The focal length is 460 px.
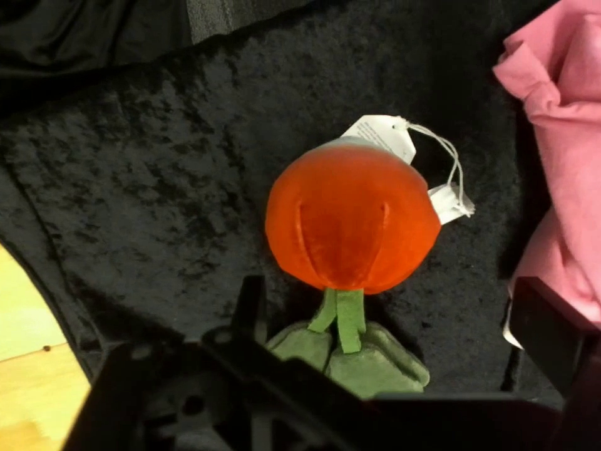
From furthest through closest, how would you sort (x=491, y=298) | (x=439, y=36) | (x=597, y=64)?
(x=491, y=298) > (x=439, y=36) > (x=597, y=64)

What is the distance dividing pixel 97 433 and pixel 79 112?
8.44 inches

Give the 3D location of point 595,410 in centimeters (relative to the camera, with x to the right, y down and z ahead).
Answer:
(5.3, 3.3, 8.2)

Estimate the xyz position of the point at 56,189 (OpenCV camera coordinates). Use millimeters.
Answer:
(-143, -21, 271)

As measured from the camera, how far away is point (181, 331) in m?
0.305

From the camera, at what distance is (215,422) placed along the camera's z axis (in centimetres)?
11.3

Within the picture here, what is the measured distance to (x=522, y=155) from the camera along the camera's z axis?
9.86 inches

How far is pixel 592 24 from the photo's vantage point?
19.3cm

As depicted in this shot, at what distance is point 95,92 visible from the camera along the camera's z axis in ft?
0.818

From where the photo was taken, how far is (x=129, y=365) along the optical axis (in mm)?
101

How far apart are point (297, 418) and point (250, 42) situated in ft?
0.660

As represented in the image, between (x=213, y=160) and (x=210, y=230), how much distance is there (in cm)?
4.3

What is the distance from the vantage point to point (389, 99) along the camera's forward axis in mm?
242

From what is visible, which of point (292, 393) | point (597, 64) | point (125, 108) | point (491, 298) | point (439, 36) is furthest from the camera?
point (491, 298)

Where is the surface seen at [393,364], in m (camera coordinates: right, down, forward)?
(0.052, 0.077, 0.254)

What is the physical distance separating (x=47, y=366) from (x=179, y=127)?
7.96 inches

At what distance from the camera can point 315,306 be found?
0.962 feet

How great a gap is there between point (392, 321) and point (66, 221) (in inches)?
8.33

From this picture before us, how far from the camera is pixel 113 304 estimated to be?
29.9 cm

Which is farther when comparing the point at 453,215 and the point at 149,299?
the point at 149,299

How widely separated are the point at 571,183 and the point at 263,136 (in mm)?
151

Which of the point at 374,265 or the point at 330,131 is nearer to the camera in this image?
the point at 374,265

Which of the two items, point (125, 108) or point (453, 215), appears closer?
point (453, 215)
